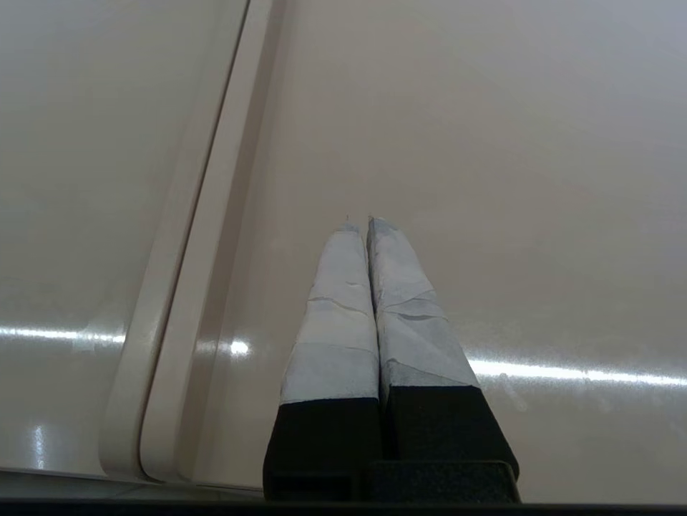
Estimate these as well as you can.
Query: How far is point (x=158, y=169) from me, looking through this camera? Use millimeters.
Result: 273 millimetres
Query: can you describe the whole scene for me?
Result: a gripper with black bases and fingers wrapped in white tape points out over a shiny beige surface. a raised edge with a dark seam runs along the left side, with another glossy surface beyond it. bright streaks of light reflect off the surfaces, and nothing else is sitting on them.
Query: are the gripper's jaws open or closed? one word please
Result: closed
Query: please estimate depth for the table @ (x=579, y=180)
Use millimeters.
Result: 266 millimetres
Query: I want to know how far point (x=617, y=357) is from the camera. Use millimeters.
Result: 219 millimetres
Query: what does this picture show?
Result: a gripper with white-wrapped fingertips over an empty, glossy beige surface with a raised edge on the left.
